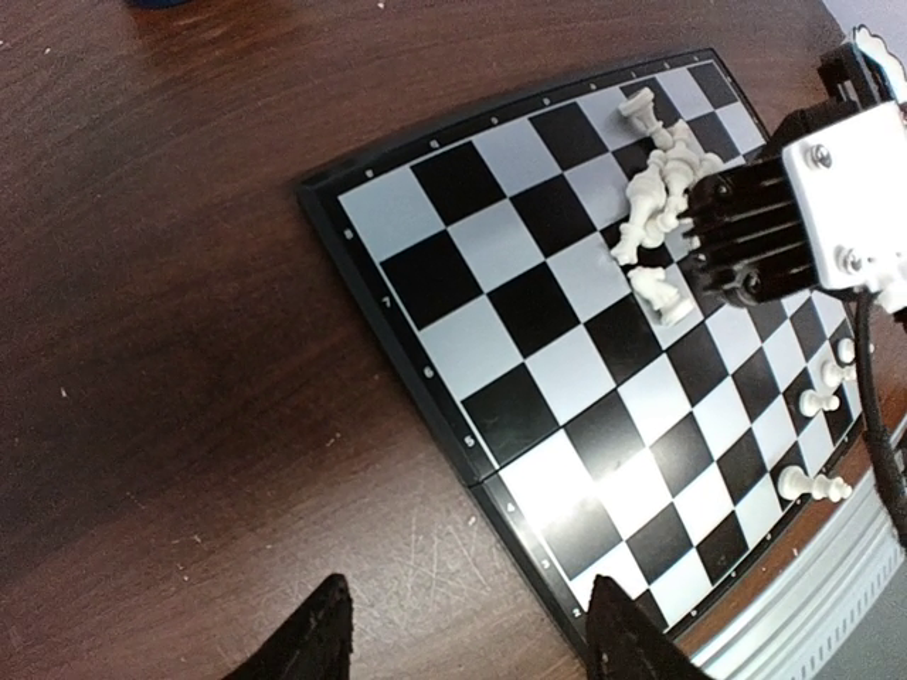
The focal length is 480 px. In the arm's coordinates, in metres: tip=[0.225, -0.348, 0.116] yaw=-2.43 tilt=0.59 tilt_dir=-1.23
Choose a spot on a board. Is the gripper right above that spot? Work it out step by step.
Board: pixel (621, 445)
Going straight down, the gripper lands at: (411, 508)
Offset right in the picture: about 0.090 m
Offset up in the picture: about 0.027 m
Picture right, in the arm's axes = (cos(yaw), sin(yaw)) = (cos(-2.43), sin(-2.43)) = (-0.757, -0.653)
Picture up, in the arm's axes = (-sin(yaw), cos(yaw)) = (0.653, -0.757)
Move = offset right * picture right + offset up * picture up = 0.090 * (-0.757, -0.653) + 0.027 * (0.653, -0.757) = (-0.050, -0.079) m
Goal = tip + move = (0.225, -0.348) + (-0.050, -0.079) = (0.175, -0.427) m
Length of the move = sqrt((-0.050)^2 + (-0.079)^2) = 0.093 m
Lined up (within 0.02 m)? 0.093 >= 0.02, so no
